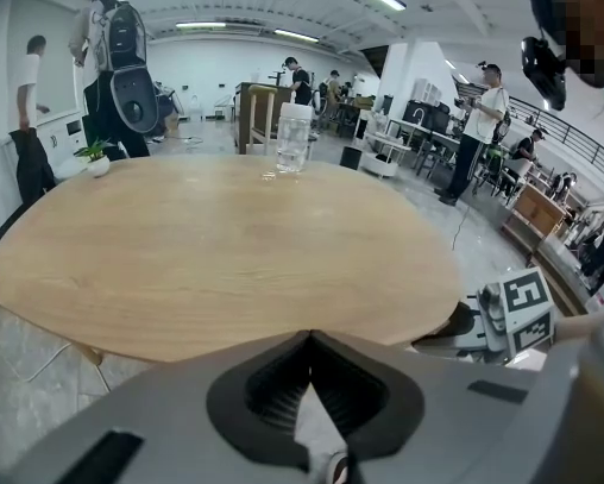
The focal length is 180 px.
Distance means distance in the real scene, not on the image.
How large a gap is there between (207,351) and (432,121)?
4.413 meters

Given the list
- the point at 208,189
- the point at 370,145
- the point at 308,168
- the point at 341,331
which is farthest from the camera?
the point at 370,145

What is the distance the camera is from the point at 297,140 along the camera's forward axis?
1.157 ft

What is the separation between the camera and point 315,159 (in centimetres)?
216.2

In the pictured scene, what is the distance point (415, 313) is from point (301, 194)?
262 millimetres

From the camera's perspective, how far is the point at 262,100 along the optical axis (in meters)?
1.353

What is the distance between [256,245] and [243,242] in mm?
17

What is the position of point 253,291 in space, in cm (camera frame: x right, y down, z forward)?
(-4.5, 4.7, 16.2)

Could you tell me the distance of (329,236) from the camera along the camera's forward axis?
0.794 feet

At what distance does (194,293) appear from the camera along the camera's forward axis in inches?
5.86

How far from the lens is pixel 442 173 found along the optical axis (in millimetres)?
2545

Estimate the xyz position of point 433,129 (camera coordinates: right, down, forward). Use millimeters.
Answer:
(2596, -2271, 2705)

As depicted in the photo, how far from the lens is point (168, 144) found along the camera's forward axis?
214.1 cm

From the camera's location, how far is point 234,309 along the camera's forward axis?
0.476ft

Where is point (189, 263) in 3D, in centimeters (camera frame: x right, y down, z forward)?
(-11.9, 2.3, 17.3)

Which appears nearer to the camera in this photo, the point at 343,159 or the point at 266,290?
the point at 266,290

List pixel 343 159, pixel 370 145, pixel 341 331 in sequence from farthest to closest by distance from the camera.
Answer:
1. pixel 370 145
2. pixel 343 159
3. pixel 341 331

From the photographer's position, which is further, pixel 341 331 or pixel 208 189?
pixel 208 189

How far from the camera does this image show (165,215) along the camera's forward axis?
0.224 metres

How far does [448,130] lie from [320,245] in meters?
4.562

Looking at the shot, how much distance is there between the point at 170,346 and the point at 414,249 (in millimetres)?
321

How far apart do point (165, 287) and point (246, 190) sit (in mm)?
210

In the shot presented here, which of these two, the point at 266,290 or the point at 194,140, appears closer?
the point at 266,290
